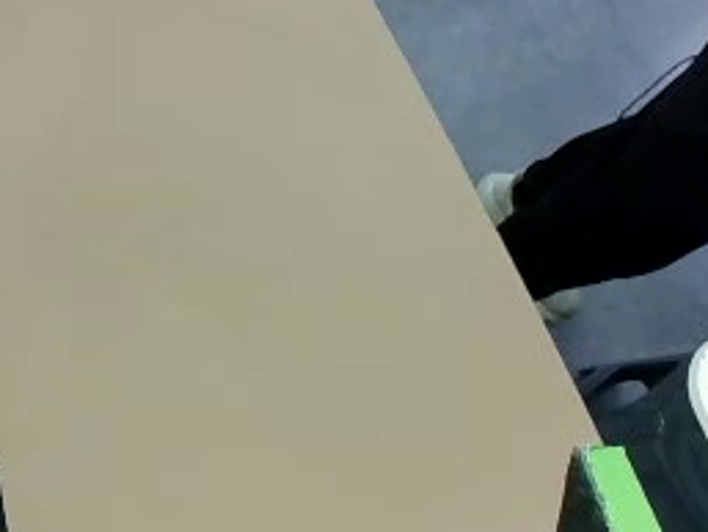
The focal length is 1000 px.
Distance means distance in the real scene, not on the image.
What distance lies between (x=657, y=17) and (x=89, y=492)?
201.3 centimetres

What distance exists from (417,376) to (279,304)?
0.429 feet

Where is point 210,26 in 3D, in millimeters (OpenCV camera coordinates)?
(-123, -209, 845)

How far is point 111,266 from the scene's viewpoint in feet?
2.482

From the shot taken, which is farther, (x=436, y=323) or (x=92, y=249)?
(x=436, y=323)

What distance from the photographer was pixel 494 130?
6.696 ft

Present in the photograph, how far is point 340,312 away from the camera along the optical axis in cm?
81.6

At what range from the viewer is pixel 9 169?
746mm

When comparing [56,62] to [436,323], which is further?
[436,323]

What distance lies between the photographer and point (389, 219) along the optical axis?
856 millimetres

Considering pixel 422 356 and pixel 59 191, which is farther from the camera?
pixel 422 356

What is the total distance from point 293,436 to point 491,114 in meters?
1.393

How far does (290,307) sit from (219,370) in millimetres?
81

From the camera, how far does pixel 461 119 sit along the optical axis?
2.017 m

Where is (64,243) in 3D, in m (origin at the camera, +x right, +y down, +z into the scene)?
(-0.223, -0.016, 0.747)

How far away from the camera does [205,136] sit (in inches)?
32.06

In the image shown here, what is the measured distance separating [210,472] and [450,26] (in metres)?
1.521

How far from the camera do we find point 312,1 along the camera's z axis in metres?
0.890

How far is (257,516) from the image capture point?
74.6 centimetres

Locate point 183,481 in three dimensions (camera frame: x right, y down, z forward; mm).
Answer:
(-126, 163, 733)

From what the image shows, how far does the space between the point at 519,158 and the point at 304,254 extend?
1300 millimetres
